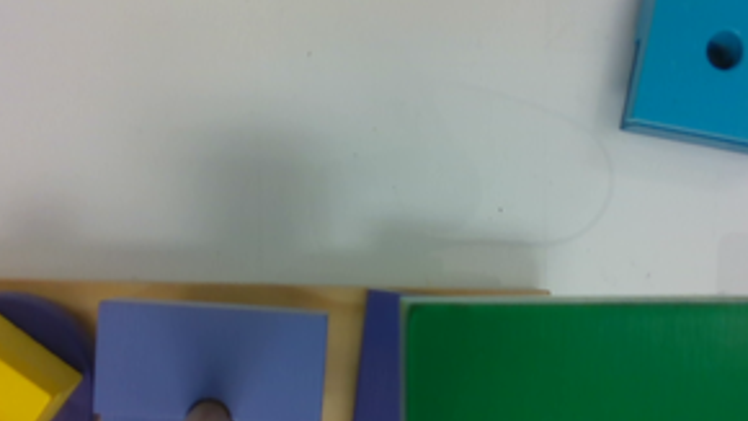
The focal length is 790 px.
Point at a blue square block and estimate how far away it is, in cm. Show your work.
Pixel: (168, 355)
Edges: (96, 405), (318, 418)
Apparent size = sqrt((318 - 96)^2 + (418 - 405)^2) = 222 px
True size: about 7.6 cm
Depth = focal length * true size / apparent size = 790 * 7.6 / 222 = 27.0 cm
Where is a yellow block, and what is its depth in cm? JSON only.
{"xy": [21, 383], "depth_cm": 29.2}
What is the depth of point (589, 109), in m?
0.37
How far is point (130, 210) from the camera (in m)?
0.36
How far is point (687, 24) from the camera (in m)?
0.35
